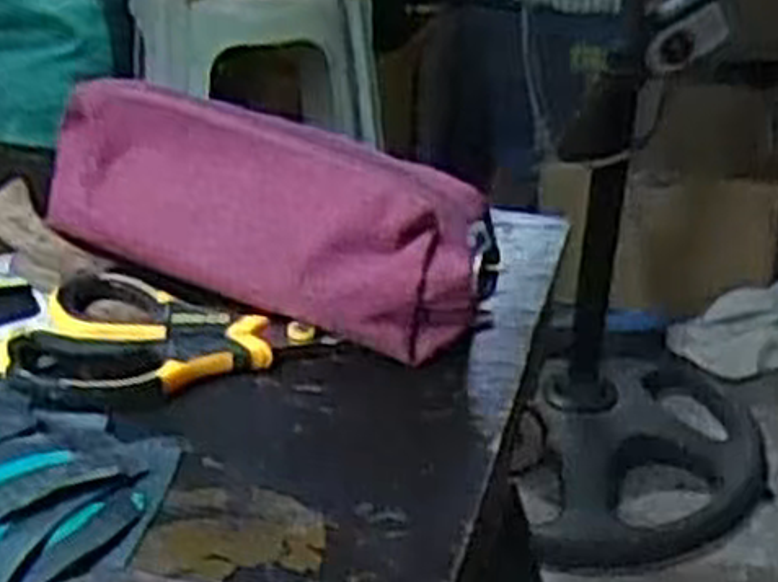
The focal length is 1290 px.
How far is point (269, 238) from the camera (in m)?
0.55
